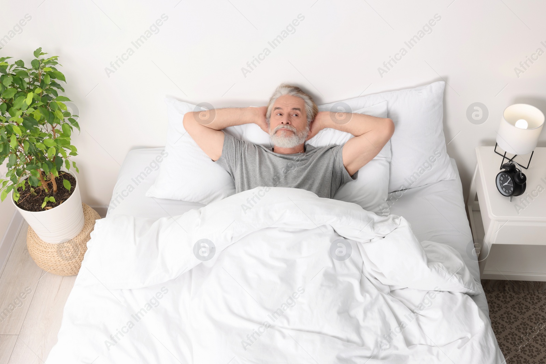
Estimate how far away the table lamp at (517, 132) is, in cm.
167.7
